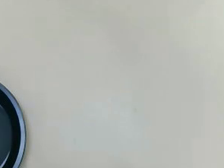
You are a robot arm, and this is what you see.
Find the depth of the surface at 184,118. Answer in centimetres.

27.3 centimetres from the camera.

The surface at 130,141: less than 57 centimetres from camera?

Yes.

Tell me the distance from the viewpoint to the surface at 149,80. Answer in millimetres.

It's about 278 millimetres away.

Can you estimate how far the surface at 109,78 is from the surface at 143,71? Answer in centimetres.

Looks like 3.7 centimetres.

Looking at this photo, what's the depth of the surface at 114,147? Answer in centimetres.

Around 25.2 centimetres.

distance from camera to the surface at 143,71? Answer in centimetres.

Maybe 28.0 centimetres.

